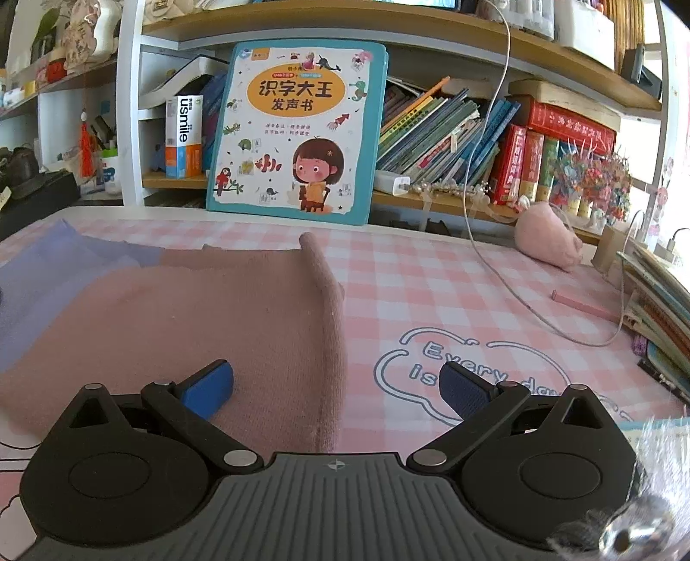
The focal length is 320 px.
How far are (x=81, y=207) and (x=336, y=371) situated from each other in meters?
0.659

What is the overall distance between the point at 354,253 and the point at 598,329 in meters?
0.285

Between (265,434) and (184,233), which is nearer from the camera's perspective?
(265,434)

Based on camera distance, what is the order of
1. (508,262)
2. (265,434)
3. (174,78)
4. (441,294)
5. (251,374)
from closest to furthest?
(265,434), (251,374), (441,294), (508,262), (174,78)

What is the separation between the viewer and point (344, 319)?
0.245 metres

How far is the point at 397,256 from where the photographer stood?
1.175 ft

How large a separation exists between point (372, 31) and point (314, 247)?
1.455 feet

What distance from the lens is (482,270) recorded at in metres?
0.343

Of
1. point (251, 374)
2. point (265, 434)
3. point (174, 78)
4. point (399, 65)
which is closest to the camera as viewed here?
point (265, 434)

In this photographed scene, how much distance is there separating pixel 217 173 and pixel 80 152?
0.479 m

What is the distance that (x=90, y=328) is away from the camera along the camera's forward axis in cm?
15.1

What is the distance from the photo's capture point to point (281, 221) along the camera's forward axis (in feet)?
1.413

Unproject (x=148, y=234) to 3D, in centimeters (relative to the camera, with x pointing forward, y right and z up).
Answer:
(36.9, -24.2, 6.9)

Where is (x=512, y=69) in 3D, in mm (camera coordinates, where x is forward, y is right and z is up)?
(414, 321, 392)

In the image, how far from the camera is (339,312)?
0.579 feet

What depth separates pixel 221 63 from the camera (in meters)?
0.463

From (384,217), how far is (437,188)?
104 mm

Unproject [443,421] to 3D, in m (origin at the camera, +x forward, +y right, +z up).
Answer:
(0.164, 0.062, -0.076)

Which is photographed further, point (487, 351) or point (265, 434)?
point (487, 351)

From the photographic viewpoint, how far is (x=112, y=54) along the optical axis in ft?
1.267

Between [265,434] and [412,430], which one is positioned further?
[412,430]

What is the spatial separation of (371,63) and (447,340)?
0.398 metres

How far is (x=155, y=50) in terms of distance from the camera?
415 mm
